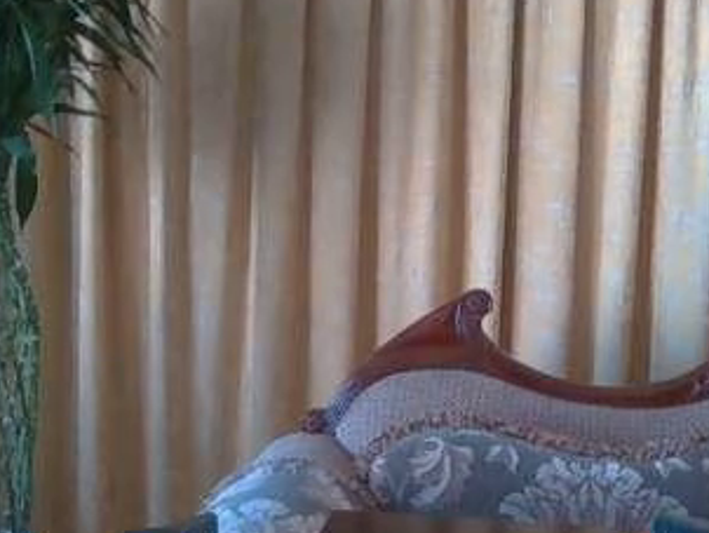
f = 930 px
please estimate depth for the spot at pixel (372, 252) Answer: 244.0 cm.
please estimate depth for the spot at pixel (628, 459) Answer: 161.0 cm.
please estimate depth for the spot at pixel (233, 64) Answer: 243.8 cm.
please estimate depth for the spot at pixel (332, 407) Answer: 187.5 cm.
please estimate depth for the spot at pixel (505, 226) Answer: 236.7 cm.
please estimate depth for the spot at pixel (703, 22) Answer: 226.4 cm.
